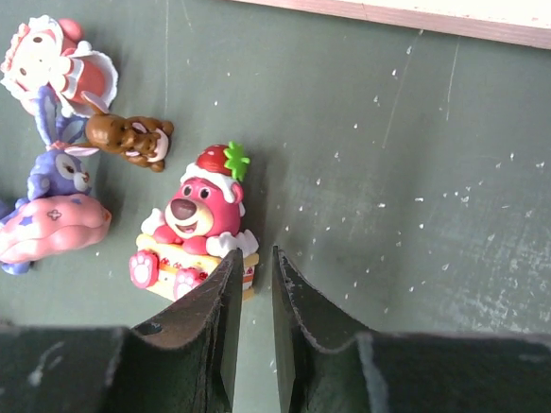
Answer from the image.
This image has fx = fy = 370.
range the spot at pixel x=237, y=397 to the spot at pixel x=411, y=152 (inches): 5.9
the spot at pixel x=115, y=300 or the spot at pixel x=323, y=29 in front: spot at pixel x=323, y=29
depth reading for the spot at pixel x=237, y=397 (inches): 7.6
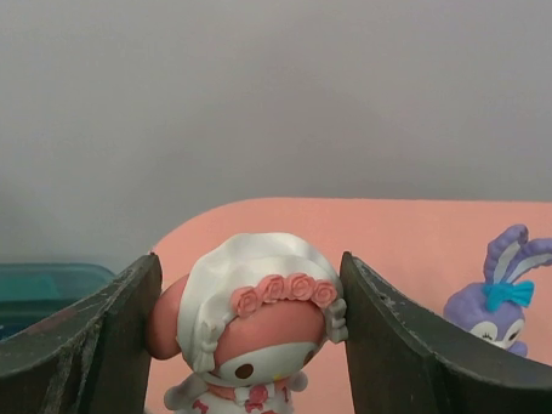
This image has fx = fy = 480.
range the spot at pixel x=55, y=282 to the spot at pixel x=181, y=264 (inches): 18.4
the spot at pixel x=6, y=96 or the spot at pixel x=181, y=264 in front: spot at pixel x=181, y=264
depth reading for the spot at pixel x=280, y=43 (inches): 19.5
